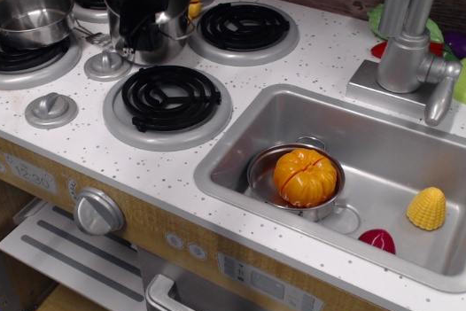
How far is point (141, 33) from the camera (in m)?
0.515
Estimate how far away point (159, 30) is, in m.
0.571
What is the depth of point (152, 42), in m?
0.547
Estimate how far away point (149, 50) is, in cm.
55.2
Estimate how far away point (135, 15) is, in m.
0.522
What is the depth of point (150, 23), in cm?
52.0
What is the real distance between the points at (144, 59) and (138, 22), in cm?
6.1
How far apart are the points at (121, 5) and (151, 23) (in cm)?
3.2
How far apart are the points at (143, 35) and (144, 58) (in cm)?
4.5
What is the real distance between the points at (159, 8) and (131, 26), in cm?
3.3
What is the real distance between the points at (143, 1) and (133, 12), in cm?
1.9
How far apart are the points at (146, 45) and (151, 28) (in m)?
0.017
